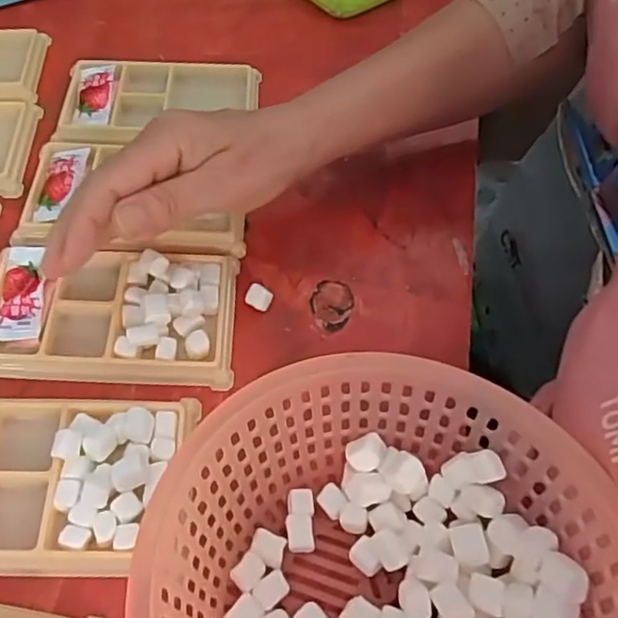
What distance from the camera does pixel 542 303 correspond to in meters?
0.935

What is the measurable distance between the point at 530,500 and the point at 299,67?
0.325 metres

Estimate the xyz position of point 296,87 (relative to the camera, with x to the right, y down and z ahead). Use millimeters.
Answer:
(-11, -164, 432)

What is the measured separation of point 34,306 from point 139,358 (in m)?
0.067

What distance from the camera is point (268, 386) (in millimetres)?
257

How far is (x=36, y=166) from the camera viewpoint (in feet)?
1.239

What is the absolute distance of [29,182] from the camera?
374 mm

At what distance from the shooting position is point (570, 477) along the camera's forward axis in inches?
9.61

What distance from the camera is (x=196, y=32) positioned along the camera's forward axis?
0.453 meters

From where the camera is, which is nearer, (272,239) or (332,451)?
(332,451)

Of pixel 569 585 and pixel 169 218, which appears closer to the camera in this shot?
pixel 569 585

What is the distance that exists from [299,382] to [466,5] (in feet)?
0.764

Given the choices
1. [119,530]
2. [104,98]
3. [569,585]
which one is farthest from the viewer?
[104,98]

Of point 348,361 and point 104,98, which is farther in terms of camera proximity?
point 104,98

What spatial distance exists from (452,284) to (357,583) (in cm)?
16.9

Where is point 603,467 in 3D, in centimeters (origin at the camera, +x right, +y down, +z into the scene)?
(10.4, 5.5, 23.8)

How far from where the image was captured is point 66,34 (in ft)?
1.431

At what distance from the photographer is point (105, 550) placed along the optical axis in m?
0.265

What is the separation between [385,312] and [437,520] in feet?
0.376

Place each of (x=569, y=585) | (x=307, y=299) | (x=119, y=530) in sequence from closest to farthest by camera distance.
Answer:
(x=569, y=585) → (x=119, y=530) → (x=307, y=299)

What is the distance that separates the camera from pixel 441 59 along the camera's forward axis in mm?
325

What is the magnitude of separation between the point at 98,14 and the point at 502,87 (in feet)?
1.036

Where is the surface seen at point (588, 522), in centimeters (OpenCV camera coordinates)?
(9.9, 7.5, 24.0)
